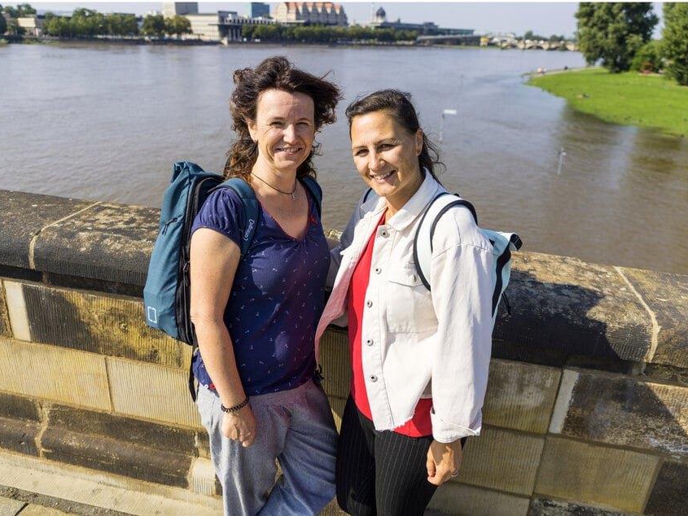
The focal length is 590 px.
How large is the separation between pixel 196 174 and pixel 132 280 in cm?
56

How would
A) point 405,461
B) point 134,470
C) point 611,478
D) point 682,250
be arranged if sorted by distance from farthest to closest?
point 682,250, point 134,470, point 611,478, point 405,461

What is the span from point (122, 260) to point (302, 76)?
2.90ft

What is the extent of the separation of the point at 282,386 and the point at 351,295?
344 mm

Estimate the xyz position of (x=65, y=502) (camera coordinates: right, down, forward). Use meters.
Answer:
(-1.10, 0.96, 2.29)

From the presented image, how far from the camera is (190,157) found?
16.6 m

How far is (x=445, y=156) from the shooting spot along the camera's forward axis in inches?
744

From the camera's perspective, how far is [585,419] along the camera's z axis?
6.14ft

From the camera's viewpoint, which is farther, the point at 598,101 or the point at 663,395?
the point at 598,101

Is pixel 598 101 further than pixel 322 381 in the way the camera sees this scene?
Yes

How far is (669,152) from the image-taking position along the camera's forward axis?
20.8m

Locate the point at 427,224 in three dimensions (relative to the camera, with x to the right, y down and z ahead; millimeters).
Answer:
(208, -85, 1477)

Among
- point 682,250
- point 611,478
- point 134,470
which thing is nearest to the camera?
point 611,478

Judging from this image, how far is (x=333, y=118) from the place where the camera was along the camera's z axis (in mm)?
2021

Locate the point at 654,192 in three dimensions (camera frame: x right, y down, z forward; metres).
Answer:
(8.43, -1.78, 16.17)

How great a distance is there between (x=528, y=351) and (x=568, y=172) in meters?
17.6

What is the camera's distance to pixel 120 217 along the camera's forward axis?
91.3 inches

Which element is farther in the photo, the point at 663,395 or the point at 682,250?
the point at 682,250

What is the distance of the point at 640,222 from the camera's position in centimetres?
1387

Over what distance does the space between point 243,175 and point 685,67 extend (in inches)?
1794

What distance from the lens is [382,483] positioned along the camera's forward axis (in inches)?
67.1

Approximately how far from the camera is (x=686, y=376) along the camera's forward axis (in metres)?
1.76

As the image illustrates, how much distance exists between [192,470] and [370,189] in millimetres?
1340
